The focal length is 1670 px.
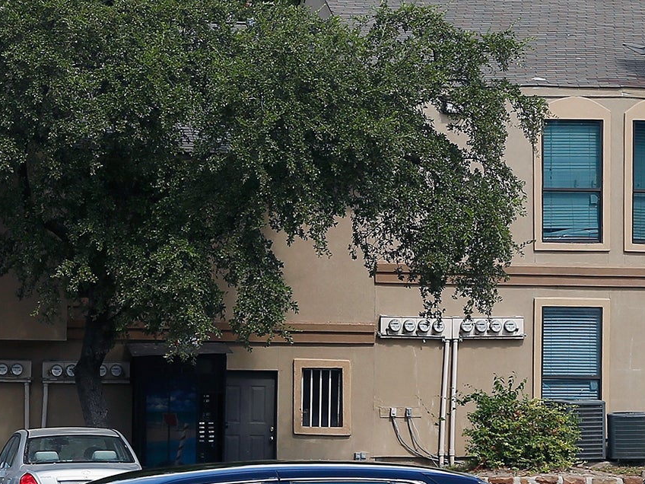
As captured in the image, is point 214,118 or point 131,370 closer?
point 214,118

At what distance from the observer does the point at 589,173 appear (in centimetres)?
2773

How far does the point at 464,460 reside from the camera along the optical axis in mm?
26603

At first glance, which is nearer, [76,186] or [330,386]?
[76,186]

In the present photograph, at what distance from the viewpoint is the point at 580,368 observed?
27.6m

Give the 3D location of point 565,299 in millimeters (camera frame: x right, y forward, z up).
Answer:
(3965, 27612, -948)

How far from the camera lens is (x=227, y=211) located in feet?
72.9

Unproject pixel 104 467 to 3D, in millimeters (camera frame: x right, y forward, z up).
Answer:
(-2505, 19005, -2593)

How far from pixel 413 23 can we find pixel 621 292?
6625mm

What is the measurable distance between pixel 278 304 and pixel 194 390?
461 cm

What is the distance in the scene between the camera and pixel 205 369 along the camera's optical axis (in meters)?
26.6

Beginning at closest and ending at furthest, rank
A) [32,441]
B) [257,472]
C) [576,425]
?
[257,472] → [32,441] → [576,425]

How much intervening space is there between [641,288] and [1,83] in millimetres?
11444

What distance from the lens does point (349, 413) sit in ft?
88.0

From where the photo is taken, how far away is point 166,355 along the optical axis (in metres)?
23.2

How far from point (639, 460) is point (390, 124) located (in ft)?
26.8

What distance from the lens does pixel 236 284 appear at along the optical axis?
73.3 feet

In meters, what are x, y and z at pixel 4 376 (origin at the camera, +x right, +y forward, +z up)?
(-5.05, 26.25, -2.13)

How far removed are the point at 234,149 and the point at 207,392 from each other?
21.1 feet

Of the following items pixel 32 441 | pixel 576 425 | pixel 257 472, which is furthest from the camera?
pixel 576 425

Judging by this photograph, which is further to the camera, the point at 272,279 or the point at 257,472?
the point at 272,279

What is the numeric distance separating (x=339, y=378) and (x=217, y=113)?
6.77 metres

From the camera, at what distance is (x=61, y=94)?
21423 mm
